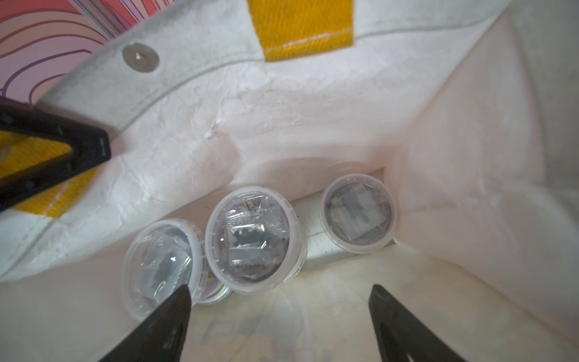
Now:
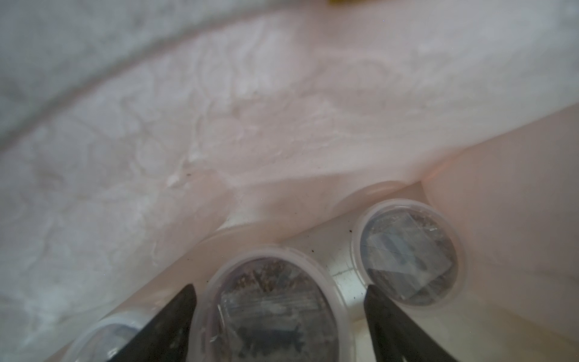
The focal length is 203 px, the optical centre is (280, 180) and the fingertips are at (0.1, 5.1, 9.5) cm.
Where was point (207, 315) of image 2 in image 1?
[216, 226]
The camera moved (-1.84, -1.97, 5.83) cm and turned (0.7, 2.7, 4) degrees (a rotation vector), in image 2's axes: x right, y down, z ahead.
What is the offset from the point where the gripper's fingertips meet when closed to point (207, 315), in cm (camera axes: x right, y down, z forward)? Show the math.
Match in image 1: (216, 226)
Lens distortion: small
Without the rotation = (216, 226) rotated by (-0.7, -2.7, -4) degrees = (209, 234)
Disparity in y = 234 - 315 = -81 px
Pixels from centre = 234 - 180 = 54 px
Depth = (focal length * move down - pixels from centre * move ahead) / disparity = (203 * (-1.97) - 54 * 5.83) / (-81) = (-399.91 - 314.82) / (-81) = -714.73 / (-81) = 8.8 cm
Right of the camera ~ -3.1 cm
Down from the camera ~ 5.5 cm
From the fingertips = (right, down, depth) - fingertips = (-3.1, 5.5, 8.8) - (0.1, 5.1, 9.5) = (-3.2, 0.4, -0.7) cm
Would the fingertips close on that exact spot? maybe
